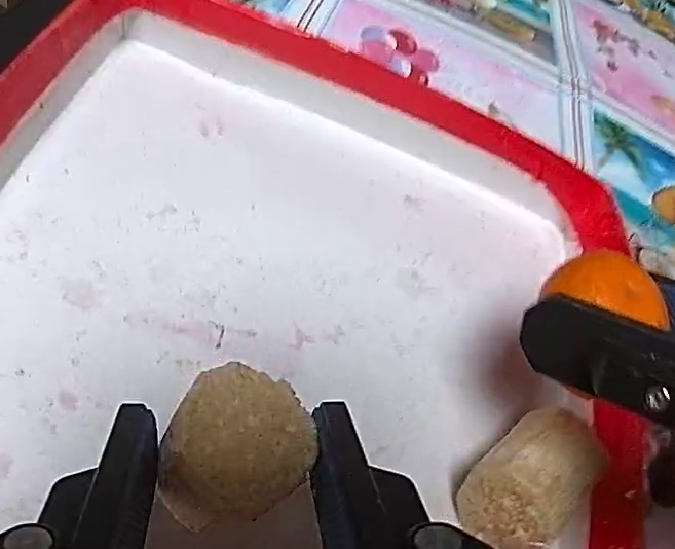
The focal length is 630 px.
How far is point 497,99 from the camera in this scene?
0.29m

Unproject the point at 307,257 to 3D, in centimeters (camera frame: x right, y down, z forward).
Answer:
(-0.9, -0.5, 19.1)

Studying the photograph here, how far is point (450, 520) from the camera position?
0.16 m

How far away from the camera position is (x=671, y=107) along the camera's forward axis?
361 millimetres

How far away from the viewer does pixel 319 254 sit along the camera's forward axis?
19.4 cm

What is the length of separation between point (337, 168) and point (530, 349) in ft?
0.34

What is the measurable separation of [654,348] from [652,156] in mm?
241

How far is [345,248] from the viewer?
0.652 ft

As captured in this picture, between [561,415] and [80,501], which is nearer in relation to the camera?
[80,501]

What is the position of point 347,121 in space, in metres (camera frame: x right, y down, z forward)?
(0.005, -0.056, 0.230)

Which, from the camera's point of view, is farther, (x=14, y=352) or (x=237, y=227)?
(x=237, y=227)

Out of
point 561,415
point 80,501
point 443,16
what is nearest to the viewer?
point 80,501

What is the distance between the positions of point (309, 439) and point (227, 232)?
89 mm

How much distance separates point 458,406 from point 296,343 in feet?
0.17

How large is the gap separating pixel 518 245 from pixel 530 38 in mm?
174

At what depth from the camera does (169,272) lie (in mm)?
171

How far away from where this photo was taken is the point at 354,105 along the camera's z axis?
0.742 feet

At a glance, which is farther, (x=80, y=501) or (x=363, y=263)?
(x=363, y=263)

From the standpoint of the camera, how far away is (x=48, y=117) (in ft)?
0.60

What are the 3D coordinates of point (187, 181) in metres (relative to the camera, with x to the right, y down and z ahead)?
(-0.046, -0.029, 0.191)

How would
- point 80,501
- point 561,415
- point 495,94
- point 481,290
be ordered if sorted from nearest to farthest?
1. point 80,501
2. point 561,415
3. point 481,290
4. point 495,94

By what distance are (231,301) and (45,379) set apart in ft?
0.18

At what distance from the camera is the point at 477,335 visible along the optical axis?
0.20 m
